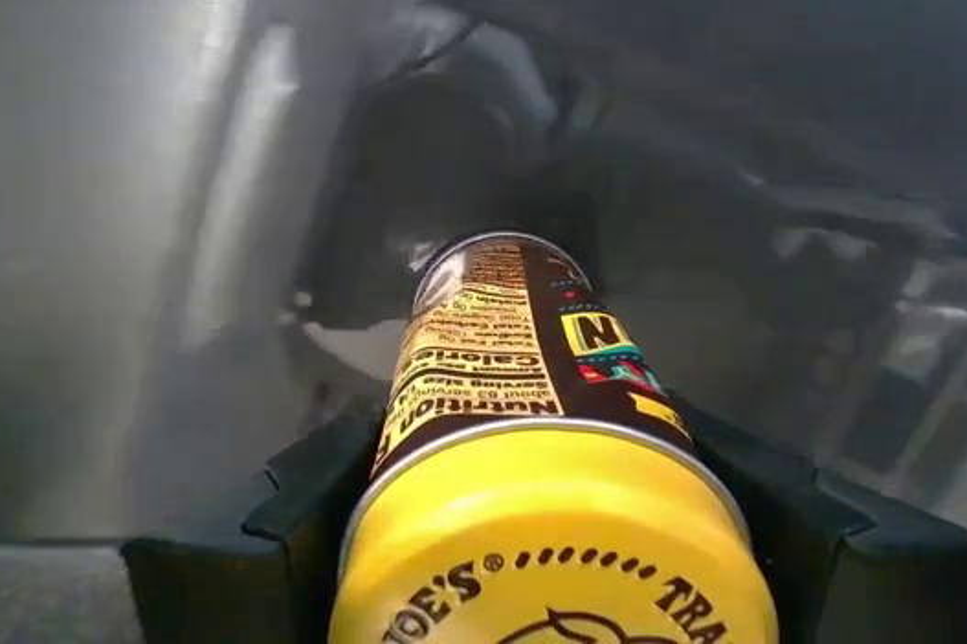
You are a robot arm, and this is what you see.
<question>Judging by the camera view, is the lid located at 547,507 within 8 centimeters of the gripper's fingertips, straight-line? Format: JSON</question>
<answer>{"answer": true}</answer>
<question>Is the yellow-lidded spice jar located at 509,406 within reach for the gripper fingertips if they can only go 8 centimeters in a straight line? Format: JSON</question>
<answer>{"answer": true}</answer>
